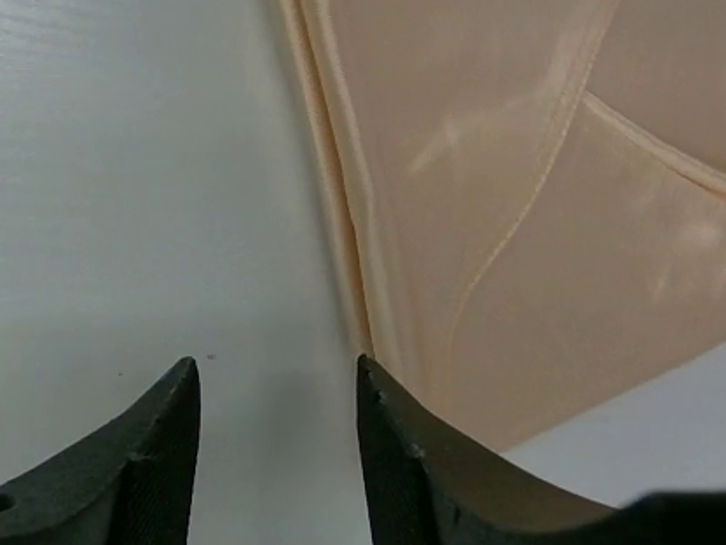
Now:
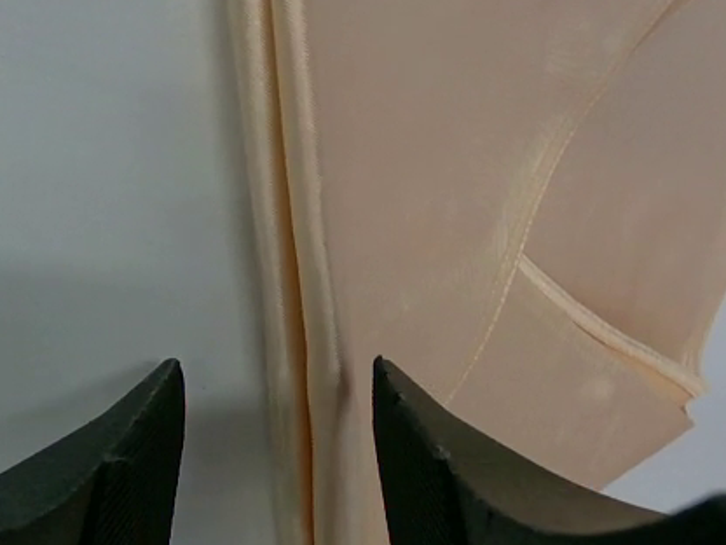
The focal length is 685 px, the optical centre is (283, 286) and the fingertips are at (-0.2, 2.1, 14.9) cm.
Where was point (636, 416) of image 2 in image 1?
out of view
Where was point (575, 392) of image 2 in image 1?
[672, 236]
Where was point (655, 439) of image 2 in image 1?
out of view
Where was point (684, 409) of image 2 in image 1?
out of view
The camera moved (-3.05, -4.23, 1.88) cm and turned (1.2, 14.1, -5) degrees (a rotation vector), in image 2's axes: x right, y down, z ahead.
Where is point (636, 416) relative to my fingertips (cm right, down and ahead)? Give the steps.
Match in image 1: out of view, so can't triangulate
Estimated depth ~ 28.7 cm
Right of the camera = (x - centre x) * depth / focal length = (636 - 283) * 28.7 / 685 = 14.8 cm
Down from the camera = (y - centre y) * depth / focal length = (416 - 286) * 28.7 / 685 = 5.4 cm
From the fingertips = (right, down, depth) - fingertips = (14.8, 5.4, 28.7) - (-0.2, 2.1, 14.9) = (15.0, 3.3, 13.8) cm
Would closing now pinch that exact spot? no
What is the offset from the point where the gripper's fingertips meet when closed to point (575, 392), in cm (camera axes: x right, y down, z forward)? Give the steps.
Match in image 1: (672, 236)
Lens distortion: small
Corrected for the turn = (672, 236) rotated by (-1.2, -14.1, 5) degrees = (475, 278)
Shift in y = 278 - 392 = -114 px
Pixels from centre = 278 - 286 = -8 px
Depth = (focal length * move down - pixels from centre * move ahead) / shift = (685 * (-4.23) - (-8) * 1.88) / (-114) = (-2897.55 - (-15.04)) / (-114) = -2882.51 / (-114) = 25.3 cm
Right of the camera = (x - centre x) * depth / focal length = (575 - 283) * 25.3 / 685 = 10.8 cm
Down from the camera = (y - centre y) * depth / focal length = (392 - 286) * 25.3 / 685 = 3.9 cm
From the fingertips = (right, down, depth) - fingertips = (10.8, 3.9, 25.3) - (-0.2, 2.1, 14.9) = (11.0, 1.8, 10.4) cm
Would closing now pinch that exact spot? no
